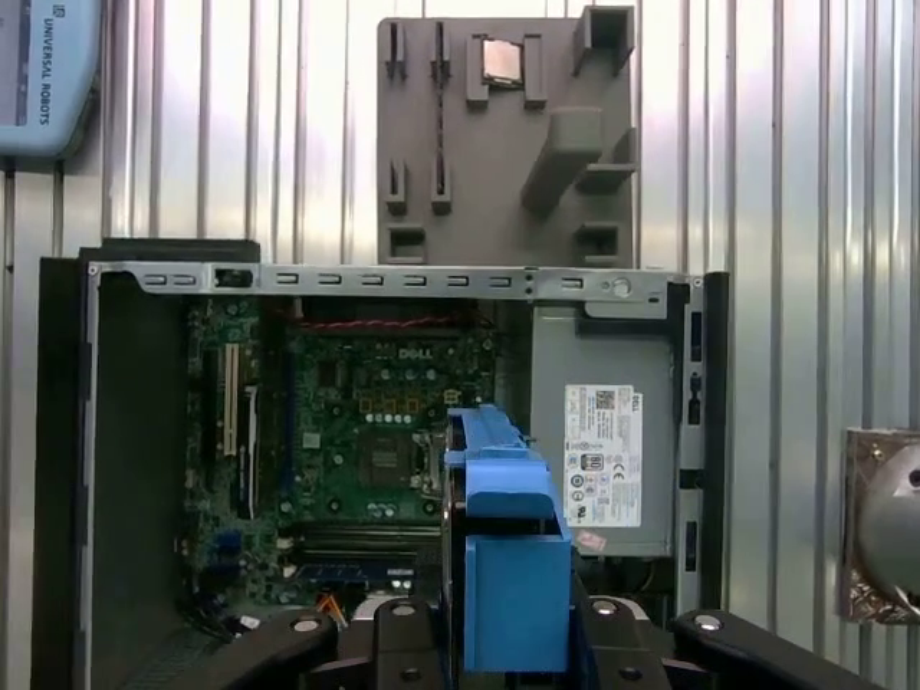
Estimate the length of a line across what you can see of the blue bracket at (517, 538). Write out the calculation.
True span ≈ 2.1 cm
Edge pixels: (466, 544), (569, 534)
Span in pixels = √((569 - 466)² + (544 - 534)²) = 103 px
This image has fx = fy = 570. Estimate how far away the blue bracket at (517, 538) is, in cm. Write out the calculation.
Depth = focal length × true span / span in pixels = 570 × 2.1 / 103 = 11.6 cm
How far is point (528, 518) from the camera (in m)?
0.113
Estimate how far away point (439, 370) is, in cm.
45.1
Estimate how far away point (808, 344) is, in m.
0.474
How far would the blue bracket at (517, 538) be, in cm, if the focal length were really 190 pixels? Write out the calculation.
Depth = focal length × true span / span in pixels = 190 × 2.1 / 103 = 3.9 cm
